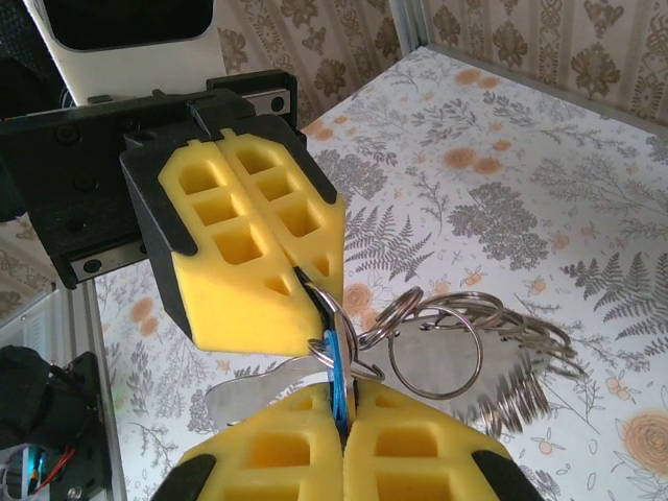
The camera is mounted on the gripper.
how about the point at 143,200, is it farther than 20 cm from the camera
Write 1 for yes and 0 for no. 0
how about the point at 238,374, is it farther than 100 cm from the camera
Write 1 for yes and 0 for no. 0
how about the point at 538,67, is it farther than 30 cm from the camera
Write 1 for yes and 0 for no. 1
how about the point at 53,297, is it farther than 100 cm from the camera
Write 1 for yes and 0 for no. 0
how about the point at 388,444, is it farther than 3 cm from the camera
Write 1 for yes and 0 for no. 1
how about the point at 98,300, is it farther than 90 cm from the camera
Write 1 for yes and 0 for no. 0
